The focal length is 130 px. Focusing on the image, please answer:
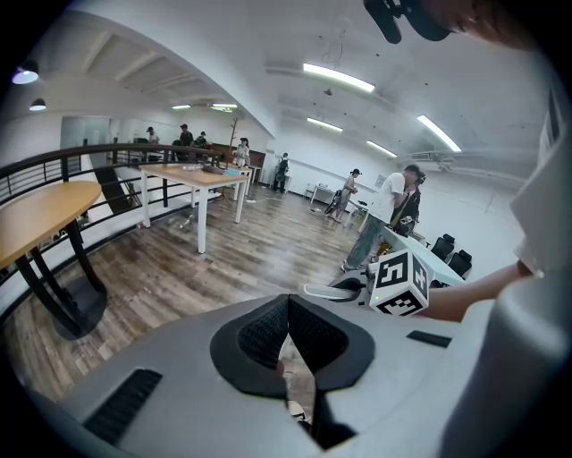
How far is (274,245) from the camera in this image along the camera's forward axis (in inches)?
74.30

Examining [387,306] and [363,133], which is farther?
[363,133]

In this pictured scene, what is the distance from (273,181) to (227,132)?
3014mm

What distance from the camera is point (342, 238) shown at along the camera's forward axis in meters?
2.985

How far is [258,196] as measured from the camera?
3.942 m

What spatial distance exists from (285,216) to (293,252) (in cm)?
141.5

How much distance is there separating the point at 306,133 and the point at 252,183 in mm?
3042

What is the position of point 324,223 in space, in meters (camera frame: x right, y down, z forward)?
(1.008, -0.134, 3.554)

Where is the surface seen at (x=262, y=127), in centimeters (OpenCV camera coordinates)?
(-80.0, -322.5, 370.7)

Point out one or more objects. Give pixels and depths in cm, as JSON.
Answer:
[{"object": "handle", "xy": [328, 291], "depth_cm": 25.5}]

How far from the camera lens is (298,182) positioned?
18.264 ft

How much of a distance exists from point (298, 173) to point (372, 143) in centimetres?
302.5

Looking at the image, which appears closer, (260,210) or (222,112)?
(260,210)

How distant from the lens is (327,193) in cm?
557.1

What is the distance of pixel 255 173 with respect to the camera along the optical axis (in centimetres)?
548.1

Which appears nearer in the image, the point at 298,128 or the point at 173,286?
the point at 173,286

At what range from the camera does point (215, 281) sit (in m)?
1.060

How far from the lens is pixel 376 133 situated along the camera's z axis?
3738 millimetres
